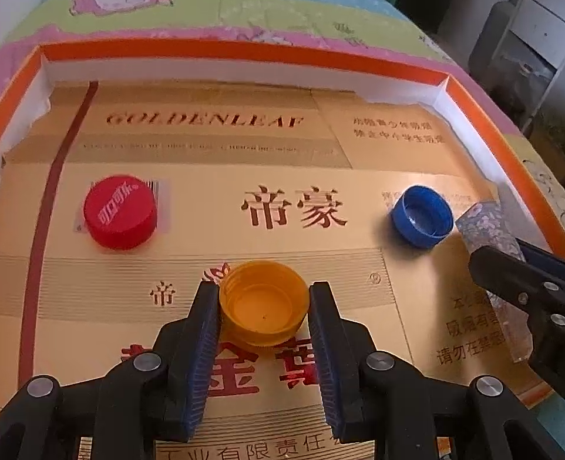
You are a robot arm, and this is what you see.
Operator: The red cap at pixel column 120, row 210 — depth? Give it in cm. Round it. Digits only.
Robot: 13
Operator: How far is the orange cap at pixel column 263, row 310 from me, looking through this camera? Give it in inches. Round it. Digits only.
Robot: 5
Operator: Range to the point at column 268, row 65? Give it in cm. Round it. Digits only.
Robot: 22
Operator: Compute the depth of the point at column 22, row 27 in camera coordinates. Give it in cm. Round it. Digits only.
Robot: 25
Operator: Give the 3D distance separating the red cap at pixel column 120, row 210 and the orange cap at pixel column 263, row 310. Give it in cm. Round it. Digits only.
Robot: 7
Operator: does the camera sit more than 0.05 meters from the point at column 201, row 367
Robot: Yes
